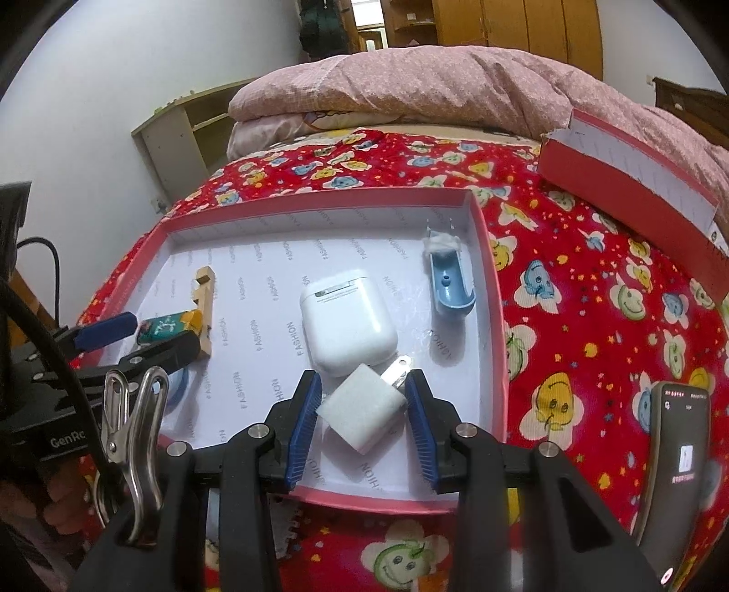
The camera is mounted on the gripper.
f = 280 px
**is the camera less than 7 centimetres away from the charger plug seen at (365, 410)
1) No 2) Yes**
1

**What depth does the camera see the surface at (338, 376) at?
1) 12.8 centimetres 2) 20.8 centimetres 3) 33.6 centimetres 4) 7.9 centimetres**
1

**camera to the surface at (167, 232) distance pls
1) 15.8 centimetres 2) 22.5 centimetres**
2

